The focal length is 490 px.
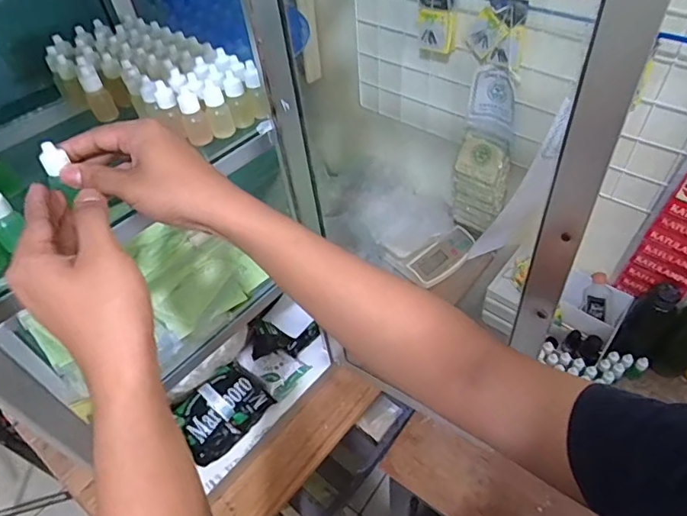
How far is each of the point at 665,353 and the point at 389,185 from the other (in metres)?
0.584

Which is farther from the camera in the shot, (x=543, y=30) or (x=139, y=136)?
(x=543, y=30)

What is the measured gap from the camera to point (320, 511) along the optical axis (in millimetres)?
1113

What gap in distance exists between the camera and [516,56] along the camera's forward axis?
2.327ft

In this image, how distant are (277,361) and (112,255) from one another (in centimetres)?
48.3

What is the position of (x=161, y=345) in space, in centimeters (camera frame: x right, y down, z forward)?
(-21.0, 10.1, 58.3)

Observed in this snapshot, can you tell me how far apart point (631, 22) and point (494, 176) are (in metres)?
0.598

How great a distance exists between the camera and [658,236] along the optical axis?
720mm

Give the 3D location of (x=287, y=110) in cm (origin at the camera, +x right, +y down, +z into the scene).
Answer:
(-5.1, -13.5, 45.4)

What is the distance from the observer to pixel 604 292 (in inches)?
34.01

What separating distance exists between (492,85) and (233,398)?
614 mm

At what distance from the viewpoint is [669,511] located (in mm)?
237

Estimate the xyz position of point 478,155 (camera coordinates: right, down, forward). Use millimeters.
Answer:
(235, -178, 837)

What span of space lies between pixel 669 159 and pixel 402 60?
45.4cm

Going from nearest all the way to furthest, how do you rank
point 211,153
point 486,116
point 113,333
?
point 113,333 → point 211,153 → point 486,116

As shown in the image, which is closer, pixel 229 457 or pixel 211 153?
pixel 211 153

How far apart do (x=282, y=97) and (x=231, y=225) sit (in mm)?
144

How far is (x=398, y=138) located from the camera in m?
0.974

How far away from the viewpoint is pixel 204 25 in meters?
0.548

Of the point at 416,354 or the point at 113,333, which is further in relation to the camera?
the point at 416,354

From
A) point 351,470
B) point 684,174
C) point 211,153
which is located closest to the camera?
point 211,153

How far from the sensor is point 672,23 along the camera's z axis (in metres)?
0.587

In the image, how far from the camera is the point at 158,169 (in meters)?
0.368
